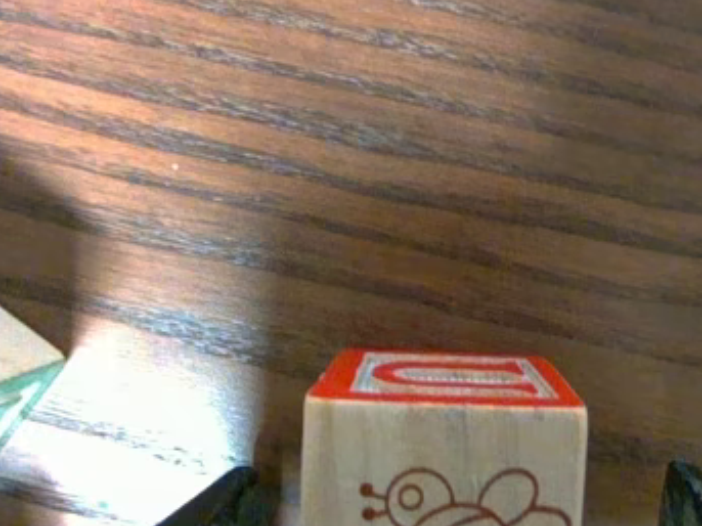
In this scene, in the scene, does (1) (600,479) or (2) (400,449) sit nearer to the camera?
(2) (400,449)

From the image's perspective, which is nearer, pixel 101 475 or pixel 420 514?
pixel 420 514

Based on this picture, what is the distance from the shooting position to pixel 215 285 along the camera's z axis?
3.97 inches

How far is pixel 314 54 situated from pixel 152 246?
36mm

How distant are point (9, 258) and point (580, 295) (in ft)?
0.273

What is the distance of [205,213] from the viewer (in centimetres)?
10.0

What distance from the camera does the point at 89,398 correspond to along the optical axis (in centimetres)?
10.3

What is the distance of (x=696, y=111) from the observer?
0.302ft

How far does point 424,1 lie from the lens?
9.6 centimetres

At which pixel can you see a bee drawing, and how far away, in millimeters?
[443, 518], 68 millimeters

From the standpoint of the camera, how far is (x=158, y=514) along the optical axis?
10.3 cm

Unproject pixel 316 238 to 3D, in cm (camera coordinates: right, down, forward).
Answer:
(-0.5, -0.4, 9.9)

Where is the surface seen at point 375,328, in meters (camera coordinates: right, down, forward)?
(0.004, 0.010, 0.098)

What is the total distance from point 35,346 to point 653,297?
8.9cm

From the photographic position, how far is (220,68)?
0.326 ft

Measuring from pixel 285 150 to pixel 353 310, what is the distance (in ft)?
0.082

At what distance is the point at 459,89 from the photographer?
0.096m
